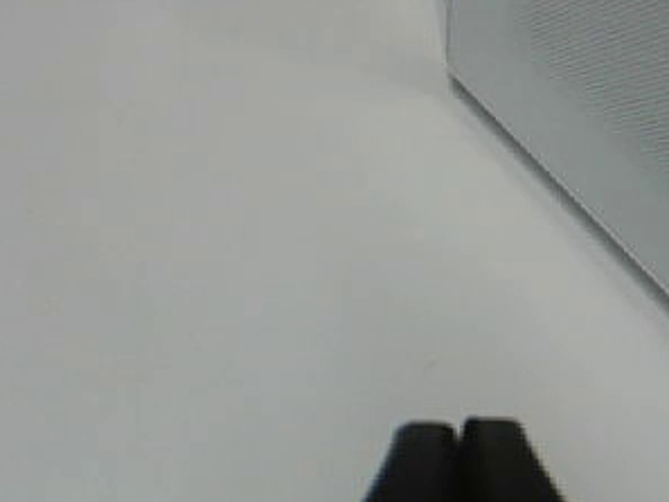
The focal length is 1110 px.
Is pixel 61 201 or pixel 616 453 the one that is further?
pixel 61 201

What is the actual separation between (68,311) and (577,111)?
0.22 metres

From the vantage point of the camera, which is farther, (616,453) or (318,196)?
(318,196)

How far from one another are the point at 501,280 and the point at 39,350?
183 millimetres

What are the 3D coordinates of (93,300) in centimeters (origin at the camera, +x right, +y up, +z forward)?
(-9.6, -2.0, 46.2)

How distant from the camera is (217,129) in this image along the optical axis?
20.64 inches

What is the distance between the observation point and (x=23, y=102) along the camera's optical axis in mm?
544

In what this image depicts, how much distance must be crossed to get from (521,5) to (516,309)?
5.06 inches

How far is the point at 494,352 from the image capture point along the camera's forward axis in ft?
1.41

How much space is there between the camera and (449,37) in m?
0.52

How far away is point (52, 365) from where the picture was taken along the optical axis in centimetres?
44.2

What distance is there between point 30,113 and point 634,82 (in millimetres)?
286

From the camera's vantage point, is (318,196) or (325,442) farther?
(318,196)

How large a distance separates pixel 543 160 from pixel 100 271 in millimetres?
196

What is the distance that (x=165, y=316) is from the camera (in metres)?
0.45

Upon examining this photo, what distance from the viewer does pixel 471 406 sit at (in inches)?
16.36

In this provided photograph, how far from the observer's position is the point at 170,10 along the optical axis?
1.920 ft

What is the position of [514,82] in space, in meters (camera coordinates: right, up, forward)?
(0.080, 0.075, 0.486)

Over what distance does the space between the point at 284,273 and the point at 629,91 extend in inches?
6.24

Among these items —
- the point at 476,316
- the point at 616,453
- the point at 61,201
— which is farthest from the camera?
the point at 61,201

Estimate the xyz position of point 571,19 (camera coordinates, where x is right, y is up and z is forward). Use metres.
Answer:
(0.093, 0.091, 0.427)

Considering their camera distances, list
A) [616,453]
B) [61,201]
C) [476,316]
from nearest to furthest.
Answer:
[616,453] < [476,316] < [61,201]

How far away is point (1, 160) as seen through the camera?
51.8cm
